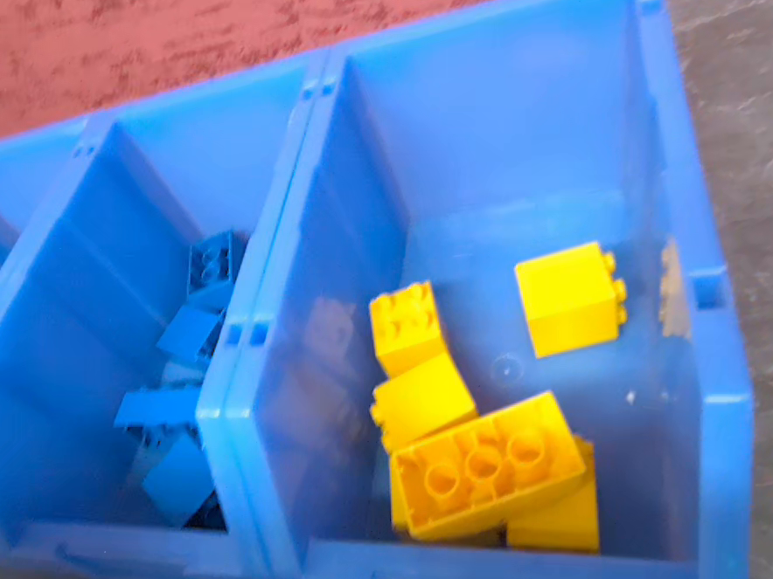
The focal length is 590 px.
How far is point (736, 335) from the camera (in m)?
0.150
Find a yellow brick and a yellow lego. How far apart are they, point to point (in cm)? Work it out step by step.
Yellow brick: at (425, 403), depth ~ 26.1 cm
Yellow lego: at (570, 286), depth ~ 26.8 cm
Difference in the image plane ~ 8.3 cm
Depth difference = 26.8 - 26.1 = 0.7 cm
Distance = sqrt(difference in the image plane**2 + depth difference**2) = sqrt(8.3**2 + 0.7**2) = 8.3 cm
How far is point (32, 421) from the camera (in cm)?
28.7
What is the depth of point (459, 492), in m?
0.214
